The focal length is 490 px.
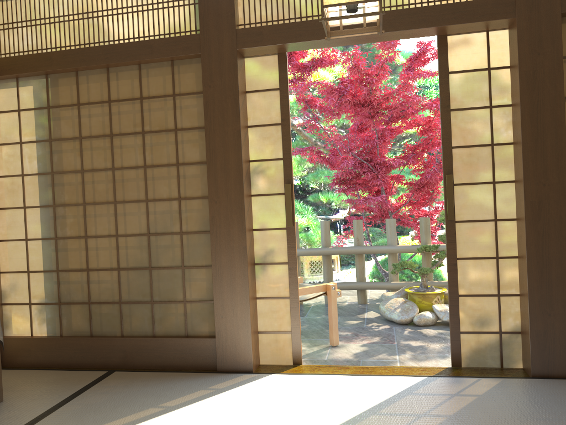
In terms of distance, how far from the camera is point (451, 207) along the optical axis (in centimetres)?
325

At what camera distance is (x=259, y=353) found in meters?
3.59

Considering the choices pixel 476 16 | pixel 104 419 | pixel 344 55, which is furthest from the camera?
pixel 344 55

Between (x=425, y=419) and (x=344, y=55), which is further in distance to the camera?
(x=344, y=55)

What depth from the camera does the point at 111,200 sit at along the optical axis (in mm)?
3659

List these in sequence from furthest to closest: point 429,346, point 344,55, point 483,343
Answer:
point 344,55 → point 429,346 → point 483,343

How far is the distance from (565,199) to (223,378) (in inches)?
96.6

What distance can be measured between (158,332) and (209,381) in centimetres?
62

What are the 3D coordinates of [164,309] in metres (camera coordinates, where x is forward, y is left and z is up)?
(3.60, 0.87, -0.71)

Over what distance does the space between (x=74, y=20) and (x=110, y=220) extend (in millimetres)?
1523

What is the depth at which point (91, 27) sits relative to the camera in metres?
3.66

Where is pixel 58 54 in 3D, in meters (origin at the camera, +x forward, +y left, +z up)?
(3.62, 1.66, 1.16)

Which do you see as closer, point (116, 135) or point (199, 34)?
point (199, 34)

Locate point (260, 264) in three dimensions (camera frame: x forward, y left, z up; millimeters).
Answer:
(3562, 167, -380)

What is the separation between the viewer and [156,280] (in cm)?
361

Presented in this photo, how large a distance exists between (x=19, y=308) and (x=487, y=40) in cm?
394

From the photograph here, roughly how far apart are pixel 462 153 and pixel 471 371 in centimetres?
144

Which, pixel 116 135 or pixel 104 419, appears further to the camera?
pixel 116 135

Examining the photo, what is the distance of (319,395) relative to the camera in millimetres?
2909

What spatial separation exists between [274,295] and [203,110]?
1.43m

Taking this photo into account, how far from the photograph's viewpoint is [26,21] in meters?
3.76

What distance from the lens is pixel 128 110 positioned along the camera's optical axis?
11.9 ft

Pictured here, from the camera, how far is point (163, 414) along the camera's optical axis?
2.75 metres
